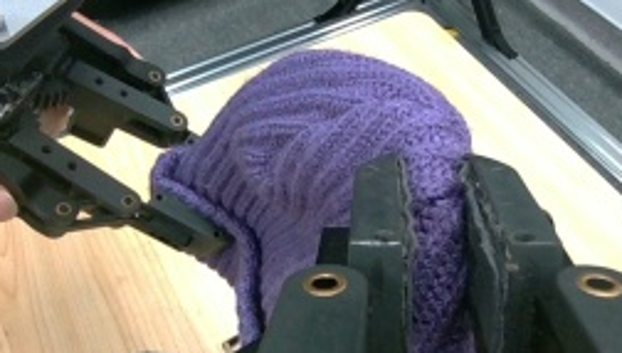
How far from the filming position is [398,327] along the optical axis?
0.077 m

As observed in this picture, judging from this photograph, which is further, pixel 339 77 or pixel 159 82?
pixel 159 82

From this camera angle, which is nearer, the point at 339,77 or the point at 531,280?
the point at 531,280

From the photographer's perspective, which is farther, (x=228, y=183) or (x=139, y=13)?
(x=139, y=13)

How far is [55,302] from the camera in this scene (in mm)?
427

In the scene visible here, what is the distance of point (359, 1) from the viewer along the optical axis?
4.955 ft

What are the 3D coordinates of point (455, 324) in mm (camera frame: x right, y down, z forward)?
(25, 26, 92)

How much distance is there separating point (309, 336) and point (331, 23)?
1.554 m

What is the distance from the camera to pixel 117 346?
1.323ft

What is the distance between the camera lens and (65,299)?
42.7 cm

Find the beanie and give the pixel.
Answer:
[297, 139]

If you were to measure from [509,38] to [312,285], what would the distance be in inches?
61.54

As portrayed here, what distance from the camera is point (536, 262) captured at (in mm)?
73

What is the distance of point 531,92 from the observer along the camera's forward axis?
1326 millimetres

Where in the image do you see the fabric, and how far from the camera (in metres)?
(435, 228), 0.097 metres

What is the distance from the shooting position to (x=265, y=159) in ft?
0.568

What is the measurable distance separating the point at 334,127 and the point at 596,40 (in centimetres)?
155.5

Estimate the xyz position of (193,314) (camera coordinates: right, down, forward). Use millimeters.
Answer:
(-84, 102, 413)
